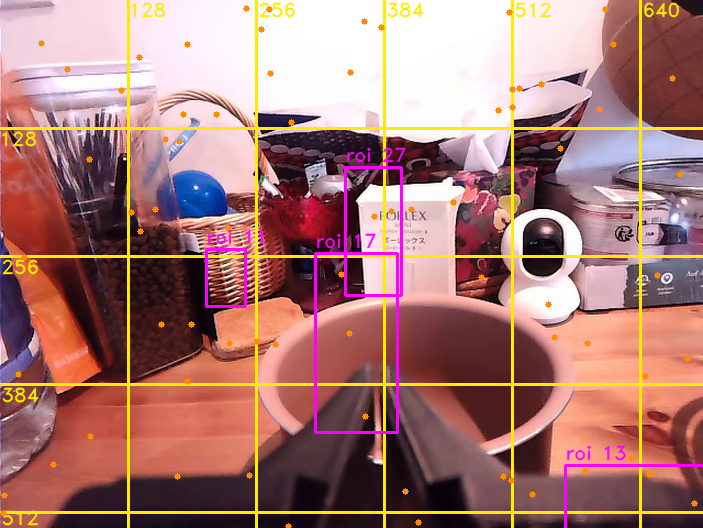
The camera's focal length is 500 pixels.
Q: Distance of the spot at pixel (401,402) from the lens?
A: 0.106 metres
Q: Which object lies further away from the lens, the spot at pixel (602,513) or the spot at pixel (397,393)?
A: the spot at pixel (397,393)
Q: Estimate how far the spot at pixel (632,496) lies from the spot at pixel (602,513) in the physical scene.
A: 0.005 metres
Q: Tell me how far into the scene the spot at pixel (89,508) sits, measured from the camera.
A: 0.055 metres
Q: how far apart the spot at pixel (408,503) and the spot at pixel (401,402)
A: 0.020 metres
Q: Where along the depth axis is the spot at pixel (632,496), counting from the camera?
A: 0.054 metres
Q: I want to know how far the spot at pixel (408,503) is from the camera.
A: 0.092 metres
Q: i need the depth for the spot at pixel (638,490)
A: 0.054 metres
